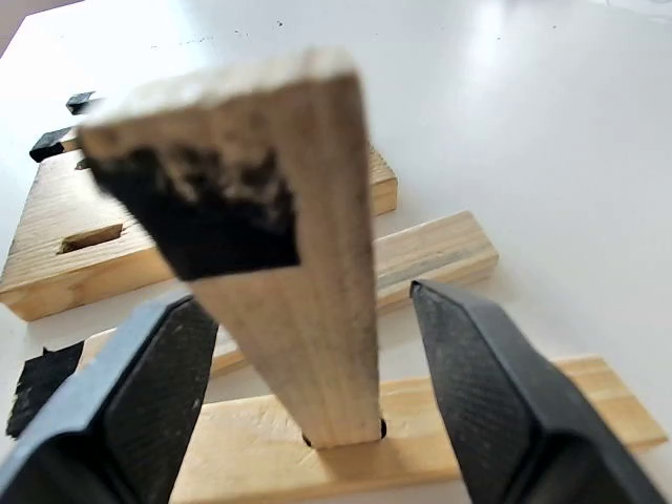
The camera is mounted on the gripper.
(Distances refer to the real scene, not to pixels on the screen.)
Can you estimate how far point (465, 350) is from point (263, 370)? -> About 4.4 cm.
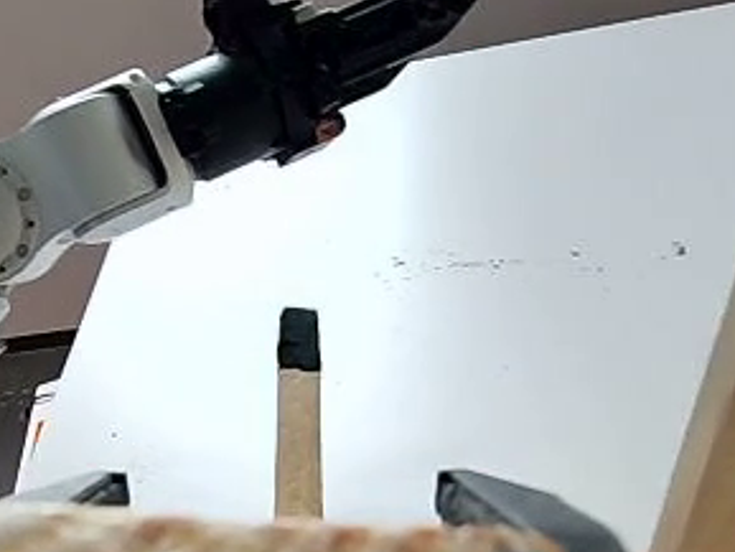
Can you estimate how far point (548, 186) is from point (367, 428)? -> About 29.9 cm.
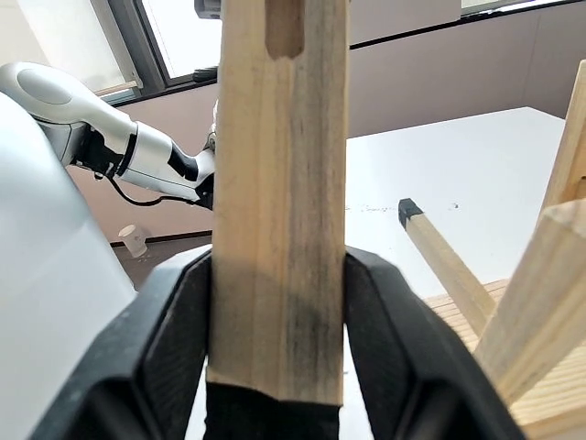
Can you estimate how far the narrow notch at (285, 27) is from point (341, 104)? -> About 3.1 cm.
